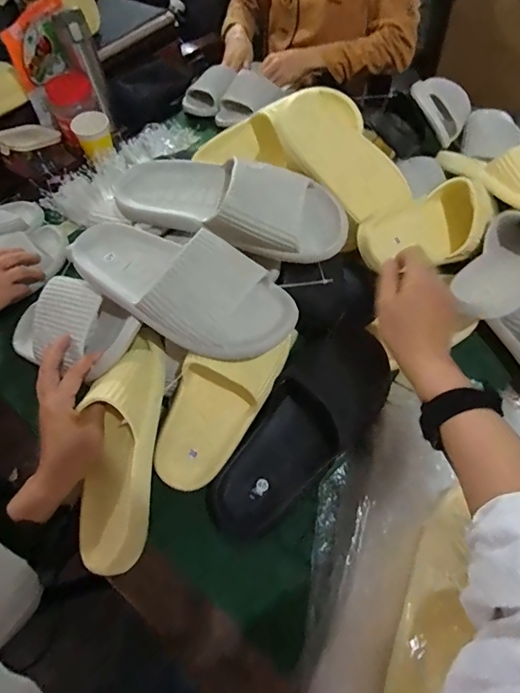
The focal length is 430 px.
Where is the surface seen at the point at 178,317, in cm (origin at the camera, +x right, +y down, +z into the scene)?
(-8.0, -2.9, 41.9)

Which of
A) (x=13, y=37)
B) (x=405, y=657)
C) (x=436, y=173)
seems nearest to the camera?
(x=405, y=657)

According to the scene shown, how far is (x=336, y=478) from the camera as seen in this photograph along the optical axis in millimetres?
485

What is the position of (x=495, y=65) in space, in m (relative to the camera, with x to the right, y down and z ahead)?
(0.989, -1.181, 1.799)

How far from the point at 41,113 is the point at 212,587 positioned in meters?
0.920

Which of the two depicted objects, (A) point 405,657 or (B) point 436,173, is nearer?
(A) point 405,657

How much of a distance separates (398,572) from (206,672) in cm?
20.7

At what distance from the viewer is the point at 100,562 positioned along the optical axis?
0.391 metres

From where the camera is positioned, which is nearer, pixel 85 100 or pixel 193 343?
pixel 193 343

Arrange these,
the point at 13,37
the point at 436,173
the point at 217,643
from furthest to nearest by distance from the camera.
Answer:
the point at 13,37, the point at 436,173, the point at 217,643

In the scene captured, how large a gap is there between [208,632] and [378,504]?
8.49 inches

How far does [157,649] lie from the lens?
42.2cm

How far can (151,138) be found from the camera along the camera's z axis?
0.867 meters

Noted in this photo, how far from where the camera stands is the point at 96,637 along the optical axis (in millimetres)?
424

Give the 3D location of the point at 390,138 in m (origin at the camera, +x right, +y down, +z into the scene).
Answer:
(0.192, -0.306, 0.628)

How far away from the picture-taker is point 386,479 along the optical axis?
466 mm

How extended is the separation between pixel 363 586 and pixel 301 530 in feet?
0.265

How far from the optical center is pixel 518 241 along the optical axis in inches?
24.58

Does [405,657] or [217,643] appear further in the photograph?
[217,643]

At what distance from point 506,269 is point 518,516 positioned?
1.207 feet

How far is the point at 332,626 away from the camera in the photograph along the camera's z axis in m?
0.404

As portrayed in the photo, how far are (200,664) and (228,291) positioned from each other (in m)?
0.365

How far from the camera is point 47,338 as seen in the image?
1.590 ft
